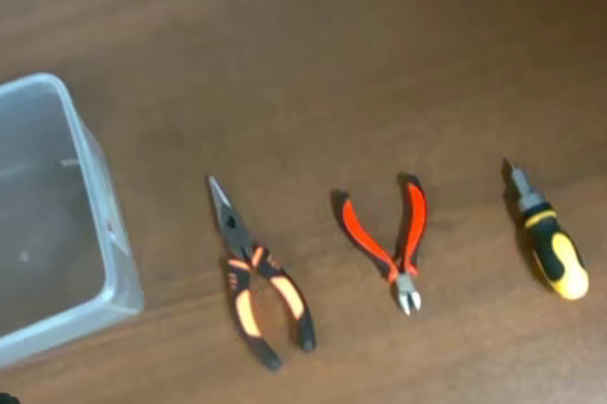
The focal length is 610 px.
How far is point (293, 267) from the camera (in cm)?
49.4
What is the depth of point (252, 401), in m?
0.46
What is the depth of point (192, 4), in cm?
58.4
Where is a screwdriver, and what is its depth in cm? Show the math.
Location: (559, 263)
Opposite edges: (510, 162), (578, 299)
Size in the image = √((578 - 510)² + (299 - 162)²) = 153 px
True size ≈ 12.3 cm
Depth = focal length · true size / size in the image = 610 · 12.3 / 153 = 49.0 cm
